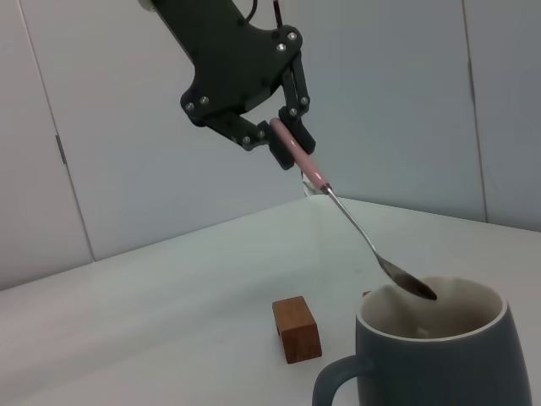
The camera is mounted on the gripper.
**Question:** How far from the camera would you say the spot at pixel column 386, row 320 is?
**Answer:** Roughly 24.7 cm from the viewpoint.

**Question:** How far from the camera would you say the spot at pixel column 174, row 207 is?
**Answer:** Roughly 92.7 cm from the viewpoint.

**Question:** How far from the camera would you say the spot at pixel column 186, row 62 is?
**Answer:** Roughly 90.4 cm from the viewpoint.

